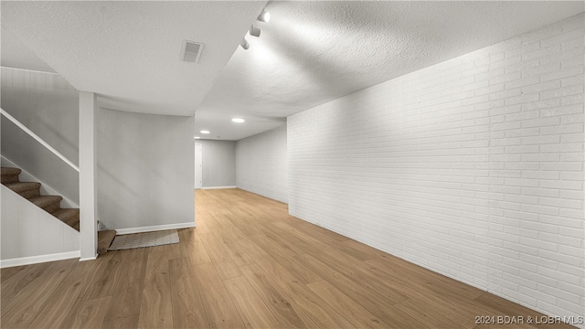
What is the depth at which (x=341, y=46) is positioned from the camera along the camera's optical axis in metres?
2.38

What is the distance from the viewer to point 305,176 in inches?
210

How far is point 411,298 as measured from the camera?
7.31ft

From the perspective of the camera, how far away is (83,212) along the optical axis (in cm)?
302

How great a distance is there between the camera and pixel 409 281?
2562mm

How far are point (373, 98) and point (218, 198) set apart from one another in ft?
21.1

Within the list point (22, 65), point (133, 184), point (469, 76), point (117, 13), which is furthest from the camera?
point (133, 184)

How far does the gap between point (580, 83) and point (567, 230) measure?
1184 mm

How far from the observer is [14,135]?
359cm

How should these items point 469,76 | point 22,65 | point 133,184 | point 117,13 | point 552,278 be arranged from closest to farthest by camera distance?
point 117,13 → point 552,278 → point 469,76 → point 22,65 → point 133,184

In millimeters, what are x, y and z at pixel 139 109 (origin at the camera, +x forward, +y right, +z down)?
(4020, -2628, -949)

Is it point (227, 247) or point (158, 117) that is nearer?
point (227, 247)

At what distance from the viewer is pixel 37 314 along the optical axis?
1.95 m

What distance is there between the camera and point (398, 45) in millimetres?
2359

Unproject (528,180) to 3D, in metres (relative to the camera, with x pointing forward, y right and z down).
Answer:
(2.10, 2.12, 0.14)

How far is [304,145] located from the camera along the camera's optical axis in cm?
532

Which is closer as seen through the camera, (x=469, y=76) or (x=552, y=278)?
(x=552, y=278)

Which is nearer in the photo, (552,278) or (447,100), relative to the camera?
(552,278)

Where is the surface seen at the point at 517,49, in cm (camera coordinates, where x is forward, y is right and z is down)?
(218, 209, -107)

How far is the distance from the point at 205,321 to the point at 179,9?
2.25 meters

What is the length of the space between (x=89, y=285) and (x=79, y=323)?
2.26 ft

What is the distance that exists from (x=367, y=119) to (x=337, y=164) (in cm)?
103

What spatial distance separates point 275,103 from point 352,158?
6.11 feet
